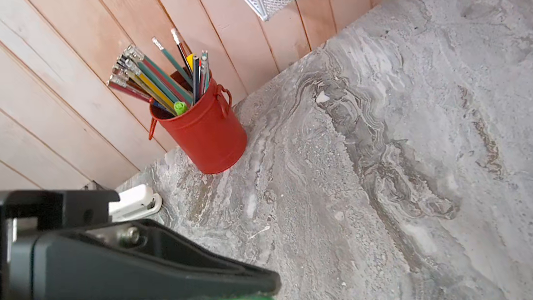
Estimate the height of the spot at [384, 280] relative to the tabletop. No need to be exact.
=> Its height is 0 centimeters.
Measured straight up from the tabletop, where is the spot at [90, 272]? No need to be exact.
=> It's 26 centimeters up.
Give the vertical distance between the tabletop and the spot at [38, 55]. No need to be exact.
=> Its height is 21 centimeters.
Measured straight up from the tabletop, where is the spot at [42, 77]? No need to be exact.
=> It's 18 centimeters up.
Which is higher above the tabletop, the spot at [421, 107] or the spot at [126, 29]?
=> It's the spot at [126, 29].
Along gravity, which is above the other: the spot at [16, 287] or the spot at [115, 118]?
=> The spot at [16, 287] is higher.
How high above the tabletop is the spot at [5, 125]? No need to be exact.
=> Its height is 16 centimeters.
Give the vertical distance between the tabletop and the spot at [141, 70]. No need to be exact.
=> Its height is 17 centimeters.
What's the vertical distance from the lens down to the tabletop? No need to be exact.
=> The camera is at 34 centimeters.
